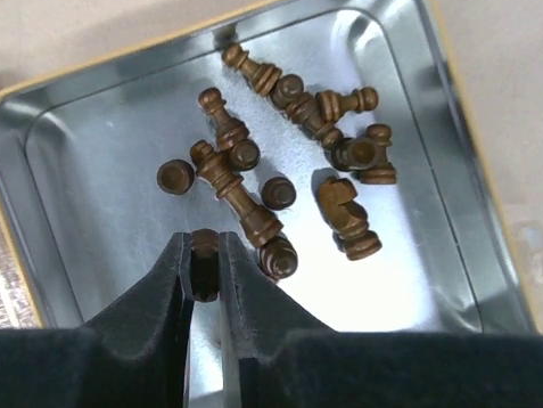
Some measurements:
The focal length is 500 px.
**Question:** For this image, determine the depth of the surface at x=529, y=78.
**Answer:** The surface at x=529, y=78 sits 25.3 cm from the camera.

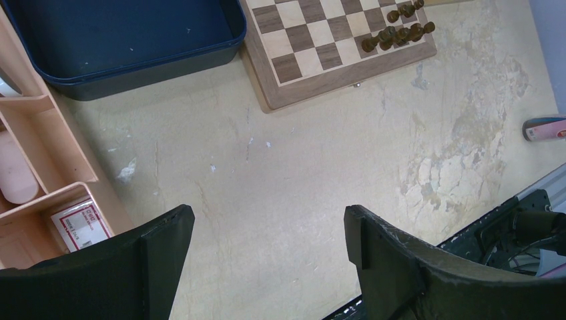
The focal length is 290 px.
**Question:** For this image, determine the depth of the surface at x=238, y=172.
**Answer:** The surface at x=238, y=172 sits 33.2 cm from the camera.

